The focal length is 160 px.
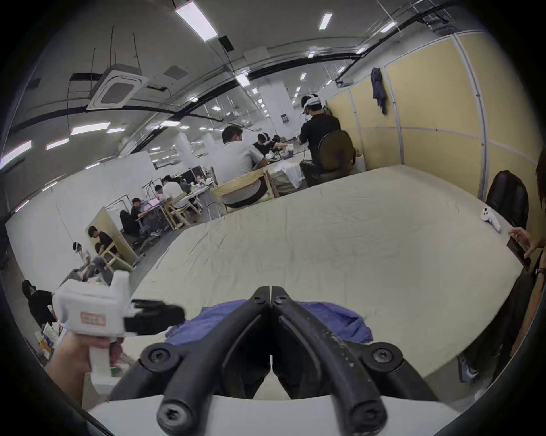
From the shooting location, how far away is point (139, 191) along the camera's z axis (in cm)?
414.0

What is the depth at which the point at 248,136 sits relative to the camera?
6.77 m

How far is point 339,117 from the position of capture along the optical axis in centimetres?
247.6

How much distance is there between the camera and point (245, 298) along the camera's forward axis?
0.49 m

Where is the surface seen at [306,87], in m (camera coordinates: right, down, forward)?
(1.470, -5.784, 5.448)

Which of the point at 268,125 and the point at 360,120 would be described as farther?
the point at 268,125

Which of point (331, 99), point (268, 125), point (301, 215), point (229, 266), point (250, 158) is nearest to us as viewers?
point (229, 266)

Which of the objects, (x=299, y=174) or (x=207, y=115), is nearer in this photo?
(x=299, y=174)

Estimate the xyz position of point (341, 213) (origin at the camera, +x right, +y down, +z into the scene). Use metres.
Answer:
(0.325, -0.025, 0.719)

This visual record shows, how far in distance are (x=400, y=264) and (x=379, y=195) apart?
1.548 ft

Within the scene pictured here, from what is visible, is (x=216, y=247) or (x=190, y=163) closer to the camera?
(x=216, y=247)

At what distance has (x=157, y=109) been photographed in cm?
356.5

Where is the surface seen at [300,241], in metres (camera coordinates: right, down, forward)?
(0.111, 0.097, 0.650)

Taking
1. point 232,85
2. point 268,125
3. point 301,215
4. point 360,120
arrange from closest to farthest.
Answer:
1. point 301,215
2. point 360,120
3. point 232,85
4. point 268,125

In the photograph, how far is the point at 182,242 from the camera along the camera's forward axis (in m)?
1.13

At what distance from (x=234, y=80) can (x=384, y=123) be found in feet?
19.18

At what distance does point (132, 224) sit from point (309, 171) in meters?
3.88

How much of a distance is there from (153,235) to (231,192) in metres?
3.34

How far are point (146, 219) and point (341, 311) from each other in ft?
14.11

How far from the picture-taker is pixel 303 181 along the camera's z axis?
2.16m

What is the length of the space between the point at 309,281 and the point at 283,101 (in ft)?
22.59

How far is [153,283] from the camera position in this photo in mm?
747

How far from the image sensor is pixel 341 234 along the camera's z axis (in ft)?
1.94
